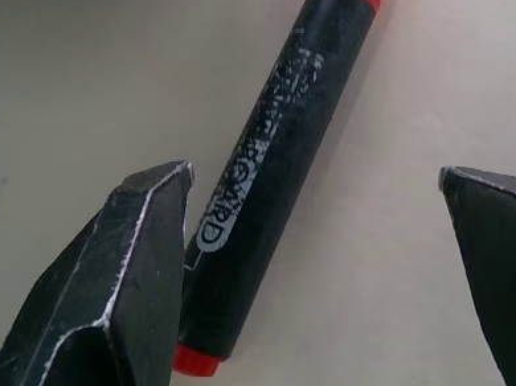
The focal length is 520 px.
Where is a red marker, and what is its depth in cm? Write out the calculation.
Position in the image: (285, 124)
Endpoints: (249, 120), (317, 149)
Size in pixels = sqrt((317 - 249)**2 + (149 - 120)**2) = 74 px
Actual size ~ 1.8 cm
Distance from the camera = focal length * actual size / size in pixels = 520 * 1.8 / 74 = 12.6 cm
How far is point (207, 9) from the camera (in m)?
0.145
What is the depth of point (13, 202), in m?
0.131
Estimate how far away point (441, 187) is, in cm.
10.6
